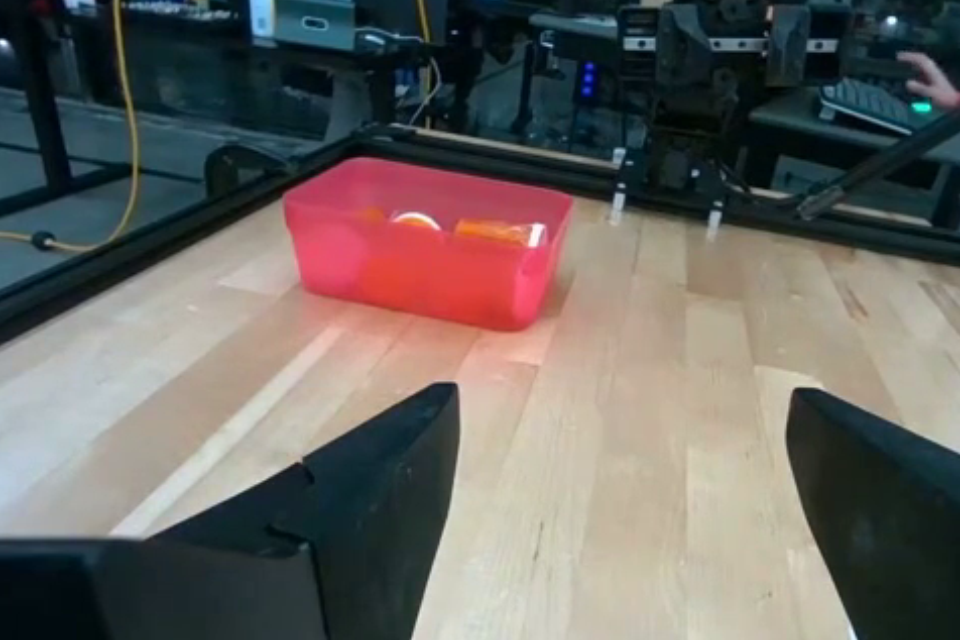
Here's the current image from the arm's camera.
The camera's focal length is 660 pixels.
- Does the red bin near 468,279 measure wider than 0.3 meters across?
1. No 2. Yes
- 1. No
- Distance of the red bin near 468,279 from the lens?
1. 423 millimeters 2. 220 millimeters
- 1. 423 millimeters
